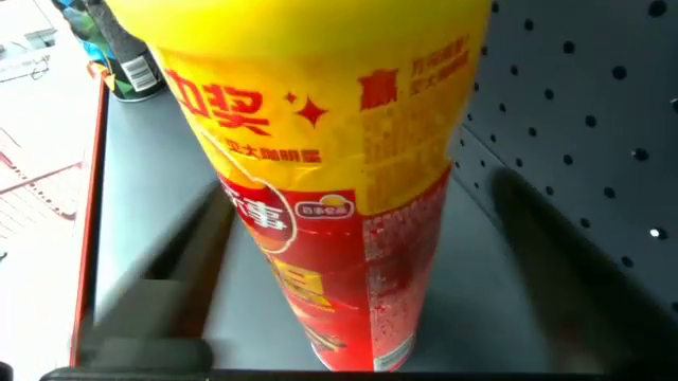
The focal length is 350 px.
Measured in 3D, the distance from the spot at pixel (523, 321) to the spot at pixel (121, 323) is 9 inches.
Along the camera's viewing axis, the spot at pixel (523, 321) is 8 inches out.
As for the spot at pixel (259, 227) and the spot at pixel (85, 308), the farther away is the spot at pixel (85, 308).
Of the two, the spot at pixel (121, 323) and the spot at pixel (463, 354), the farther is the spot at pixel (463, 354).
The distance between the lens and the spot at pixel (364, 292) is 4 inches.
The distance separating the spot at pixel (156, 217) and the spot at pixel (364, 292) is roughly 9 inches.
